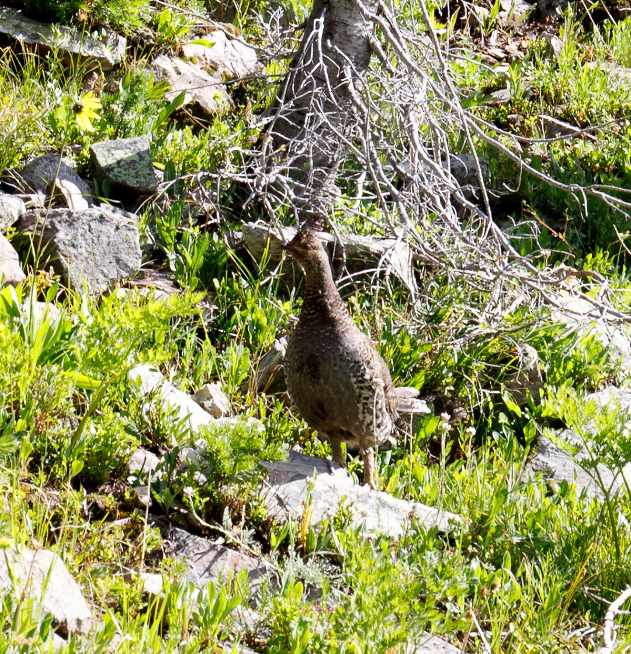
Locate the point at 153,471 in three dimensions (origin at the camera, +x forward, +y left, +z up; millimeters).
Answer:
(8562, 803, -714)

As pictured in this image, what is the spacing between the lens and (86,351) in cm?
762

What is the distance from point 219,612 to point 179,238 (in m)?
7.13

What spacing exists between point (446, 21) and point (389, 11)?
7.46 m

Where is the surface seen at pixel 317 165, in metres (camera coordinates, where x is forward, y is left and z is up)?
(13.80, -0.02, 1.29)

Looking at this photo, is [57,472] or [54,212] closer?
[57,472]

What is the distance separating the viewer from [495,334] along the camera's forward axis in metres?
12.6

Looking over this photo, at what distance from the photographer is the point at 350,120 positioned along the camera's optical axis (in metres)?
13.7

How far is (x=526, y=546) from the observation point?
9.00 metres

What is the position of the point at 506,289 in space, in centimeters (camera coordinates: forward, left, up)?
(1339, -148, 29)

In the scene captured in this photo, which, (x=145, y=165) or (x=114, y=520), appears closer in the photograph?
(x=114, y=520)

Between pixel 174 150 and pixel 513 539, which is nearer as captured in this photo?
pixel 513 539

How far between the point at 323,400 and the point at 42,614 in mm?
4214

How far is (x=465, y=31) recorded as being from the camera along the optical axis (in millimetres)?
19797

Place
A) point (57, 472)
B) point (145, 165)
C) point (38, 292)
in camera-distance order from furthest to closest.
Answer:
point (145, 165) → point (38, 292) → point (57, 472)

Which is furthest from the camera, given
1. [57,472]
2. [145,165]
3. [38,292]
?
[145,165]

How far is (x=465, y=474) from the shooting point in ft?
32.3

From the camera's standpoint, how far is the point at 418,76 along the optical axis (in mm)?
13586

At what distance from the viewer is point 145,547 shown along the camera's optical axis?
24.5ft

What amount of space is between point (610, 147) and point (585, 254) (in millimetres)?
2149

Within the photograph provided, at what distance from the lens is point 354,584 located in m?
6.38

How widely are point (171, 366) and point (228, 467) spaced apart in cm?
320

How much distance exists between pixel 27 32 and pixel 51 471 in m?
7.11
